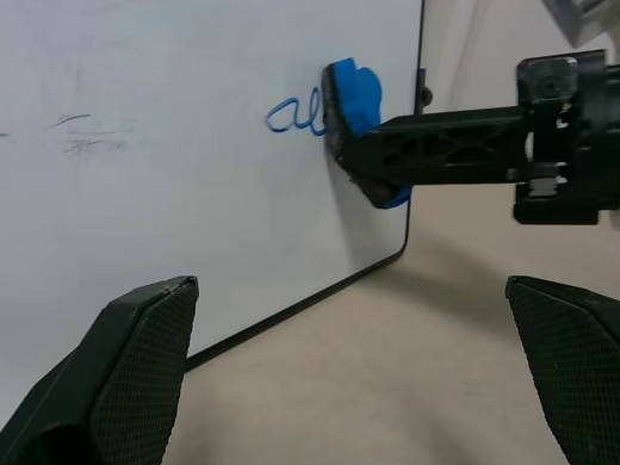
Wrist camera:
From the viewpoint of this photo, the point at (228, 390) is 6.6 inches away.
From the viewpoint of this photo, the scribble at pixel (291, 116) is 7.5 inches away.
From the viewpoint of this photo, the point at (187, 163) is 6.0 inches away.
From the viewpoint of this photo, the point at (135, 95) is 5.3 inches away.
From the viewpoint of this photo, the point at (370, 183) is 8.1 inches away.
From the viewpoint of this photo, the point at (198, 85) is 6.0 inches away.
